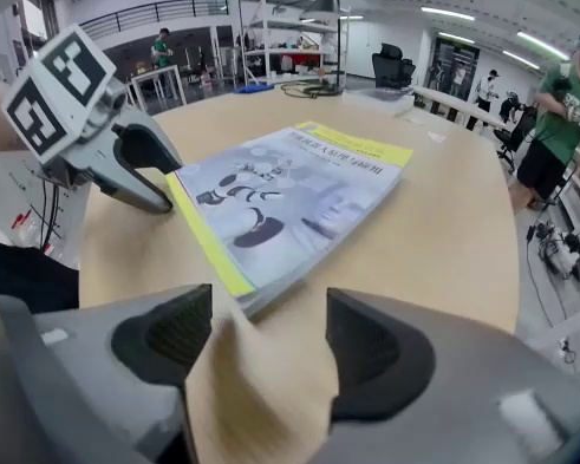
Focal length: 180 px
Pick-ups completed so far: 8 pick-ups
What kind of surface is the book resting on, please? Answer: A light wooden tabletop
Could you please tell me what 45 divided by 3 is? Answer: 45 divided by 3 is 15.
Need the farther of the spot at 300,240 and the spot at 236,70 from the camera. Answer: The spot at 236,70
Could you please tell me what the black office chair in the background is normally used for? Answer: Sitting on
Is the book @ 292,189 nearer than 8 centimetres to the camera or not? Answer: Nope
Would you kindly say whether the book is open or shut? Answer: Shut
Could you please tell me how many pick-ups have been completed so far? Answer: So far, 8 pick-ups have been completed.
